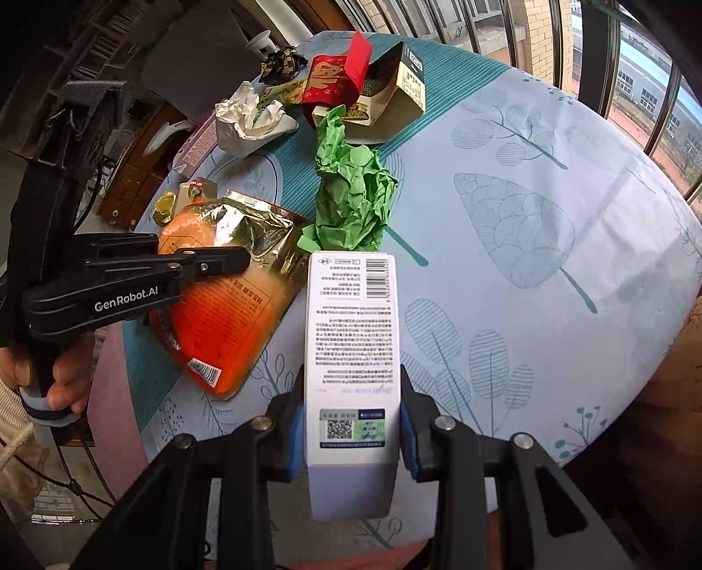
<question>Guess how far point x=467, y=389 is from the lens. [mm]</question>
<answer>Approximately 128mm.</answer>
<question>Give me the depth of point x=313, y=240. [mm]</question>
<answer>Approximately 147mm.</answer>
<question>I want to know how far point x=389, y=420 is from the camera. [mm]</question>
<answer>Approximately 90mm.</answer>
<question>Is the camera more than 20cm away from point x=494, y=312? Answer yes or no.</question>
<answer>No.</answer>
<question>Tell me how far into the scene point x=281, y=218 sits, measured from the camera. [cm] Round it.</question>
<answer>Approximately 18cm.</answer>
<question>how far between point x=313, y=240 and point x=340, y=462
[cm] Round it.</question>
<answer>Approximately 11cm.</answer>
